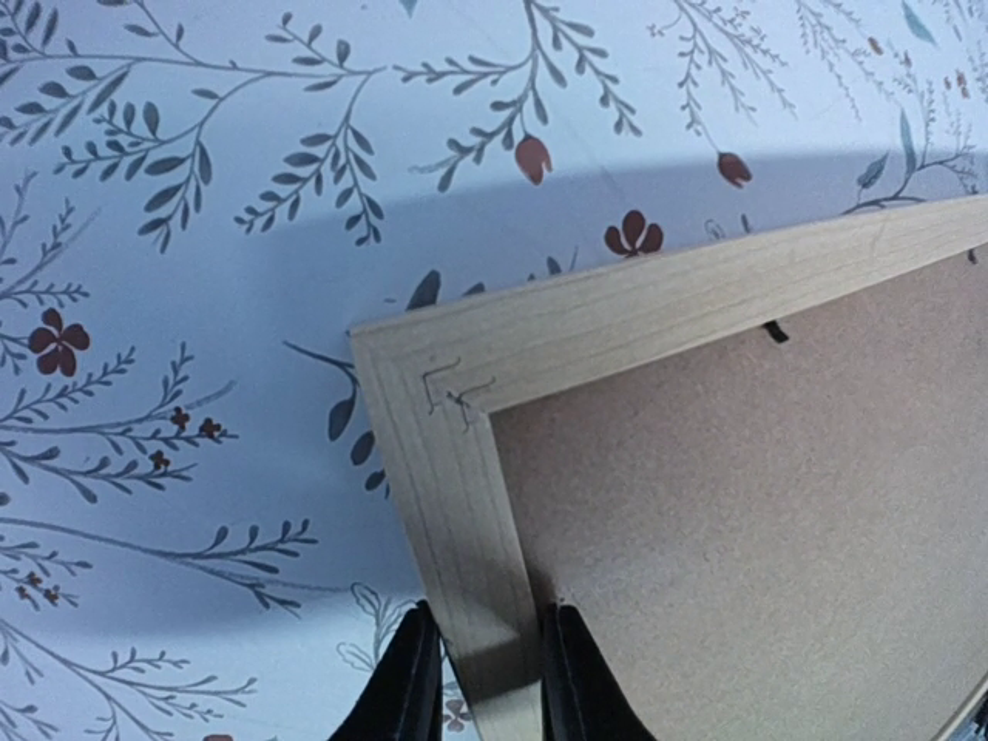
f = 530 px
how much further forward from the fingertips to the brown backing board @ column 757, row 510 Still 1.1 in.
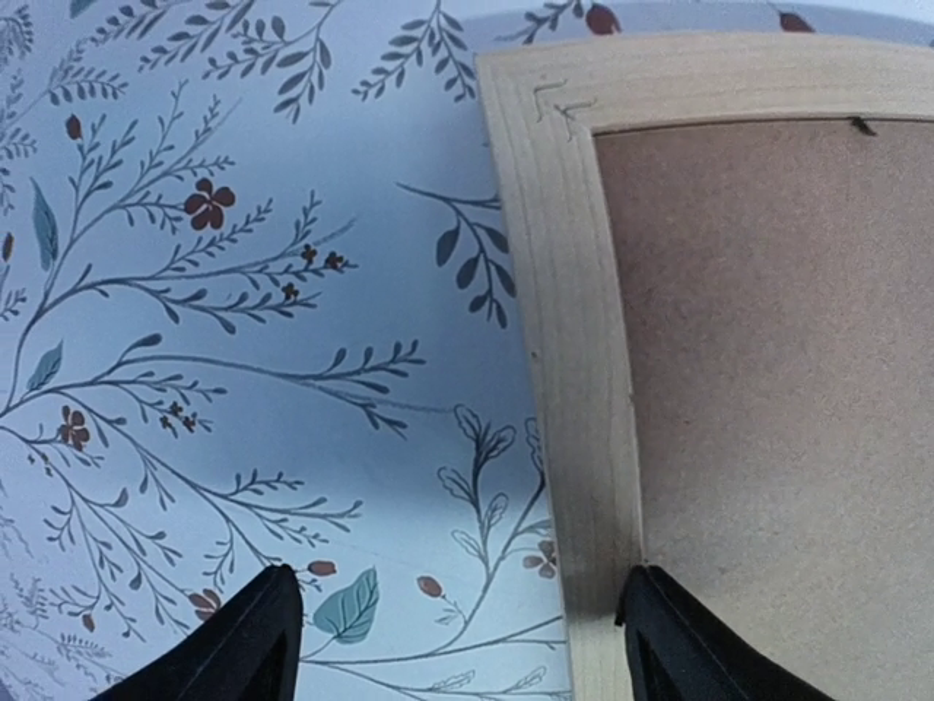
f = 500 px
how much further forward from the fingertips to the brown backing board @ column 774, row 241 Still 1.3 in.
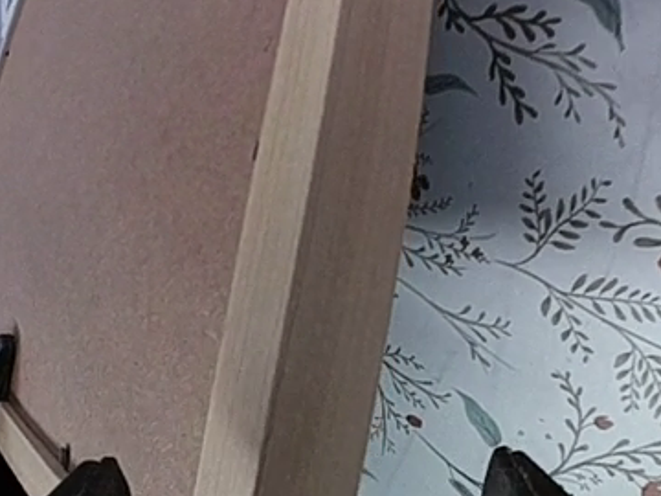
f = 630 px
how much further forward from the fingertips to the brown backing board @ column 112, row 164 Still 4.5 in.
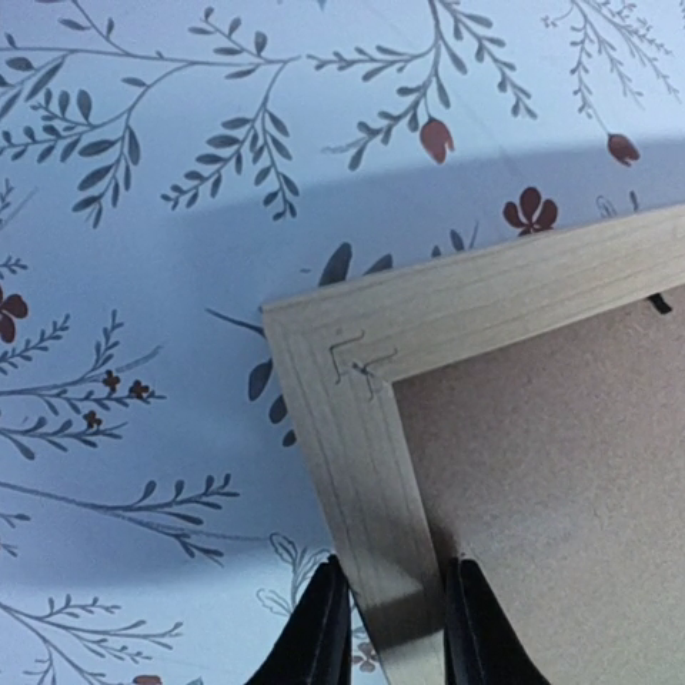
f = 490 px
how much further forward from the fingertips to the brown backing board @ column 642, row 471 Still 1.0 in.
